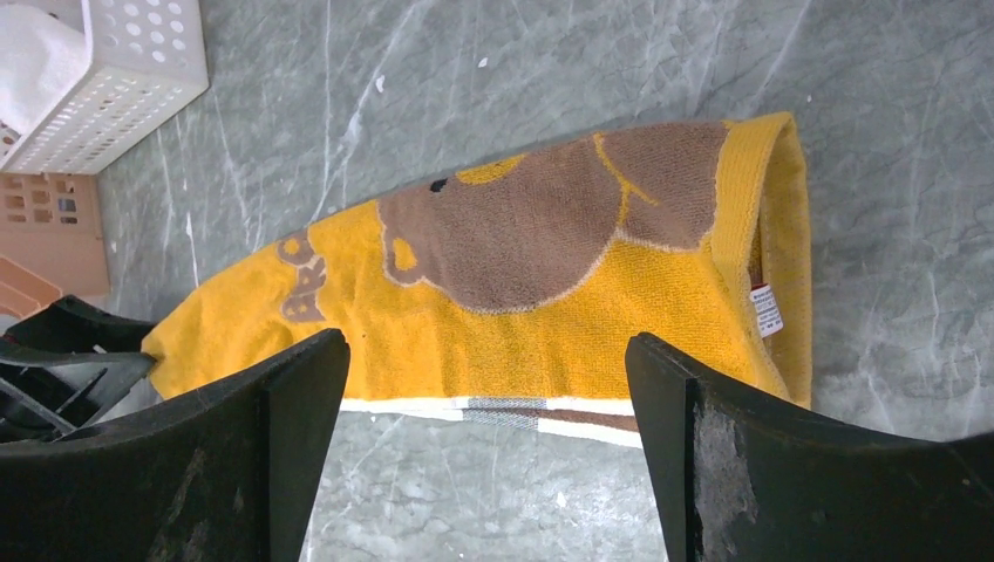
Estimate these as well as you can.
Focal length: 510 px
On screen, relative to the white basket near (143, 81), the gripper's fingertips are lower.
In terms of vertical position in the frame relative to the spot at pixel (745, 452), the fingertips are further up.
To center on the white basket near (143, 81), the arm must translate left.
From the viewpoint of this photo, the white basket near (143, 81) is 37.8 cm away.
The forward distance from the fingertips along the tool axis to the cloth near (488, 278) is 7.8 cm.
